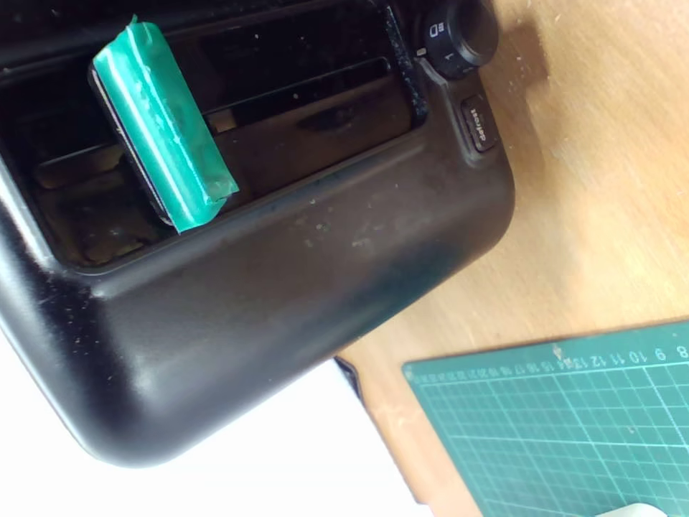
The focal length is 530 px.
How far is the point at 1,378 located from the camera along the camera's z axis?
56.5 cm

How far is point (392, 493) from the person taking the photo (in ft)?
2.06

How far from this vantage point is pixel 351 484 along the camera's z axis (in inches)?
24.44

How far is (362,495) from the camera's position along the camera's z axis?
0.62 m

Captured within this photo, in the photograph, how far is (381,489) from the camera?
62.7 cm

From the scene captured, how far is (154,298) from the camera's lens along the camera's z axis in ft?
0.64

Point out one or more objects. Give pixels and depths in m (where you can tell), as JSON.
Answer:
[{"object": "button", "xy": [477, 123]}, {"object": "toaster", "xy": [287, 286]}, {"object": "teal knob", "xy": [163, 166]}, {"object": "dial", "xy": [456, 36], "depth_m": 0.246}]
